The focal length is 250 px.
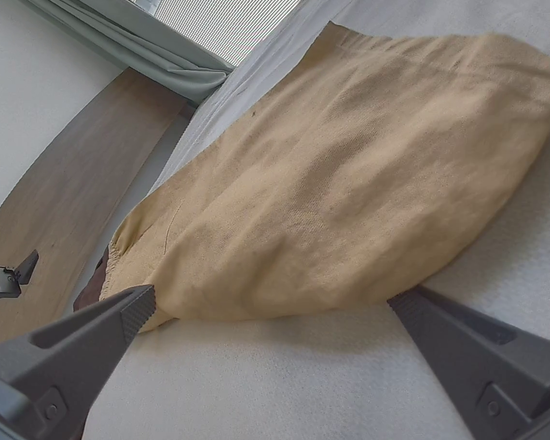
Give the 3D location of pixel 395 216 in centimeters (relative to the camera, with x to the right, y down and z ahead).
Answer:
(3.8, 0.0, 7.6)

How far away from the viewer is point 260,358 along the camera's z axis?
0.396 ft

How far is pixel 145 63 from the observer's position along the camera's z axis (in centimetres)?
97.8

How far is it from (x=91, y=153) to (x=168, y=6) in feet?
2.613

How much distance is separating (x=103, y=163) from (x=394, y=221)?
1.154 meters

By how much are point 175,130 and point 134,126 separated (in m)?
0.209

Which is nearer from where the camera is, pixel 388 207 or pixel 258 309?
pixel 388 207

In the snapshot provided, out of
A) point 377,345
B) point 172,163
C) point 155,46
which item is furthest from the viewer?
point 155,46

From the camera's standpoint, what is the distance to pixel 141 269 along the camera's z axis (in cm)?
24.5

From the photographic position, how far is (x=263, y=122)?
22.3 cm

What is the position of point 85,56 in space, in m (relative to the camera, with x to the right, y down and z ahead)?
(-1.015, -0.801, 0.920)

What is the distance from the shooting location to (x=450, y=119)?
0.066 meters

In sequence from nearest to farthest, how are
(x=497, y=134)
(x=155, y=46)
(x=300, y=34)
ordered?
1. (x=497, y=134)
2. (x=300, y=34)
3. (x=155, y=46)

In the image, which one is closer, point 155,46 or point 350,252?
point 350,252

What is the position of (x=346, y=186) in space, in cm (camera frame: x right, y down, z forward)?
(2.6, -1.2, 9.0)

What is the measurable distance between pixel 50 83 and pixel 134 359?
51.15 inches

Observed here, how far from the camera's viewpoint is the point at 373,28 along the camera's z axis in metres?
0.172

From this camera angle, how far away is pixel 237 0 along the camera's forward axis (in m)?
0.823

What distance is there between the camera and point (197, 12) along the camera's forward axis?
880mm

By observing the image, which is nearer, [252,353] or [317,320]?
[317,320]

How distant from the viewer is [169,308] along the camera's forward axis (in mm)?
181

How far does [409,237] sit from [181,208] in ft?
0.842

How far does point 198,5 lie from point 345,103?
1235 millimetres
